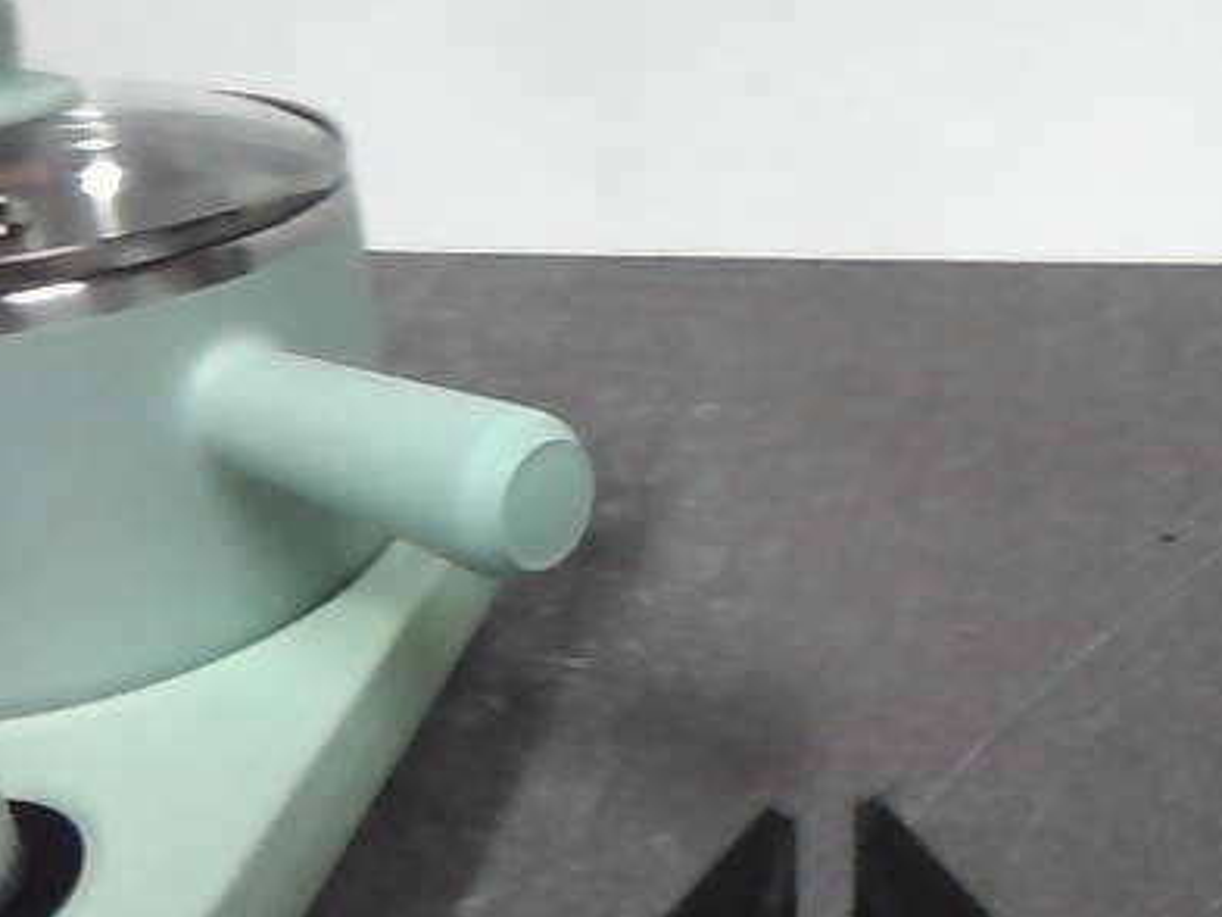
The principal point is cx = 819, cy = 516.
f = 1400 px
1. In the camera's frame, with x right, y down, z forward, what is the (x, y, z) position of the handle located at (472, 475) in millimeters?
(-60, -7, 243)
